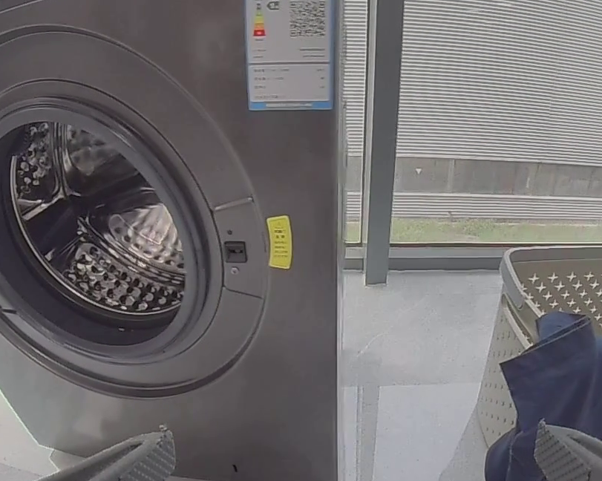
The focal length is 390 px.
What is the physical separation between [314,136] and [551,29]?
104.8 cm

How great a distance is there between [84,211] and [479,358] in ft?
2.909

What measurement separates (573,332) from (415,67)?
86.8 cm

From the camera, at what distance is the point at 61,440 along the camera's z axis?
612 millimetres

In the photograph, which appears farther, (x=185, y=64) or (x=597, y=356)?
(x=597, y=356)

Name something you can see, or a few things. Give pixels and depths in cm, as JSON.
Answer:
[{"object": "blue garment", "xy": [563, 401], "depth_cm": 35.1}]

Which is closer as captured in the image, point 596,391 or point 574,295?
point 596,391

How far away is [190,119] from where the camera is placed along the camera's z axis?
12.60 inches

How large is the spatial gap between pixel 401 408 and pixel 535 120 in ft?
3.031

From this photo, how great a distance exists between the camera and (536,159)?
42.15 inches

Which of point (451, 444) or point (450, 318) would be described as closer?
point (451, 444)

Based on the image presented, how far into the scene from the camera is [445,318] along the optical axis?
3.177 ft

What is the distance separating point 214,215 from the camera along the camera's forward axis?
36.4 centimetres

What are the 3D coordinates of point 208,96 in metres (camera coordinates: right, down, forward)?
(-0.077, -0.117, 0.304)

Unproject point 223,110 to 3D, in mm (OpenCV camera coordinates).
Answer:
(-65, -107, 308)

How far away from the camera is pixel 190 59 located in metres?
0.291

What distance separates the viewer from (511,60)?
0.945m

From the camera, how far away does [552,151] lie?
41.40 inches
